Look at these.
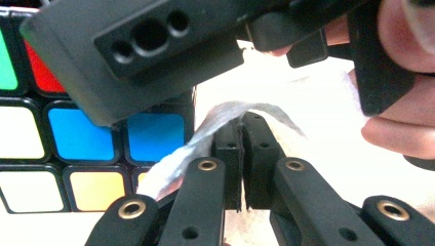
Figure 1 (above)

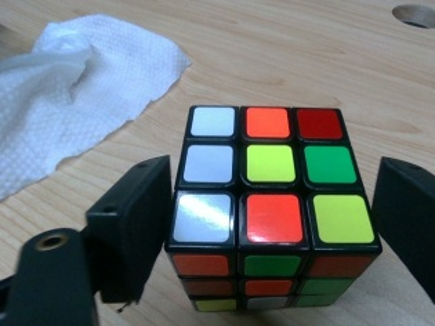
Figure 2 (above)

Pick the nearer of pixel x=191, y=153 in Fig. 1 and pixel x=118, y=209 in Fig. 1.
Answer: It's pixel x=118, y=209 in Fig. 1.
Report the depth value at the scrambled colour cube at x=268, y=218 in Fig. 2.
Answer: About 0.072 m from the camera.
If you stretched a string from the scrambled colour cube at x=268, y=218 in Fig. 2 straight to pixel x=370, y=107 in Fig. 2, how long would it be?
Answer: Somewhere around 0.156 m.
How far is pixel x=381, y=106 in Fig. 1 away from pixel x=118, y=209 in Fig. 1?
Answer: Around 0.080 m, point to point.
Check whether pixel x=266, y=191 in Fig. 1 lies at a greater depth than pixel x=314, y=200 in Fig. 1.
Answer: yes
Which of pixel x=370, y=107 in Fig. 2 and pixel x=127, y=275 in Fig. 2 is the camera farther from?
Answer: Pixel x=370, y=107 in Fig. 2 is more distant.
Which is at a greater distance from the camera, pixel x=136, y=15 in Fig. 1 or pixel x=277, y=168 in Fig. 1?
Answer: The farther one is pixel x=277, y=168 in Fig. 1.
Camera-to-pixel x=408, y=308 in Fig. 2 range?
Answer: The camera is 0.113 m from pixel x=408, y=308 in Fig. 2.
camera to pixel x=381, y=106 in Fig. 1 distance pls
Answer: Its depth is about 0.061 m.
